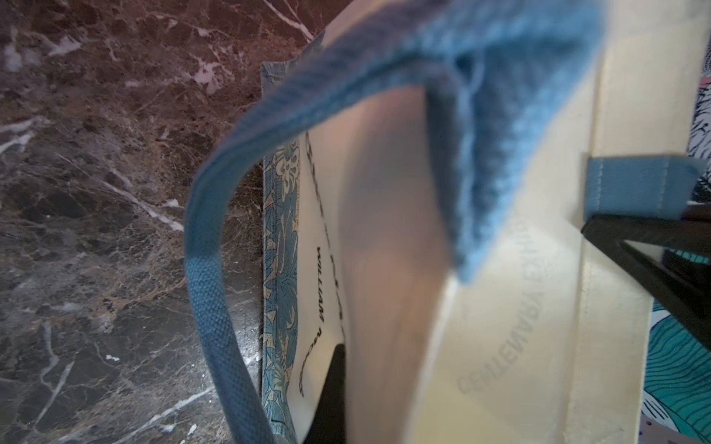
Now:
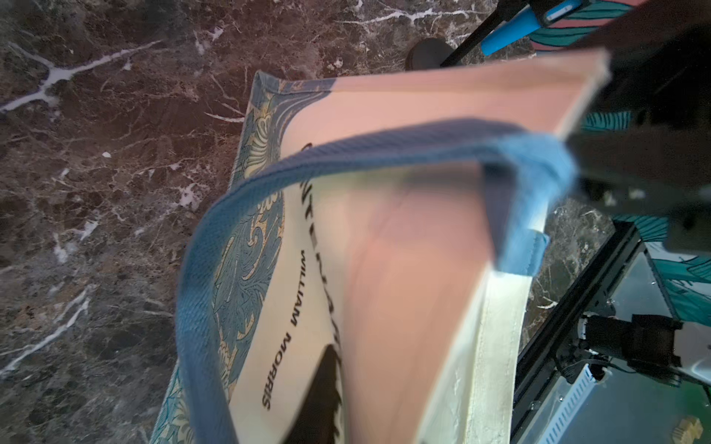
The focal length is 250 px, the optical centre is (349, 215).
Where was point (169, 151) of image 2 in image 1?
[203, 12]
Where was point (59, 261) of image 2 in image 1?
[7, 66]
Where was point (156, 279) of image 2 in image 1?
[133, 151]
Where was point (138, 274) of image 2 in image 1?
[112, 134]
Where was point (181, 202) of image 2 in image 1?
[196, 77]
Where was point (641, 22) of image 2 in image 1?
moved
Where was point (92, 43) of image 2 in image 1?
out of view
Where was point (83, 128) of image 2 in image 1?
out of view
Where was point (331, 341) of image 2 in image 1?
moved
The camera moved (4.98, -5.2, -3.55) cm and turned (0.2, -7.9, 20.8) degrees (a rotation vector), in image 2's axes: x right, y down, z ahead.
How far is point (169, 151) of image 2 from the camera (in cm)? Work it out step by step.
Match in image 1: (203, 12)
Lens distortion: small, but non-square pixels can throw off triangulation
Depth ≈ 28.1 cm
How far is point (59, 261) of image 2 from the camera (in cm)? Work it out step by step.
Match in image 1: (7, 66)
Lens distortion: small, but non-square pixels can throw off triangulation
Depth ≈ 23.9 cm
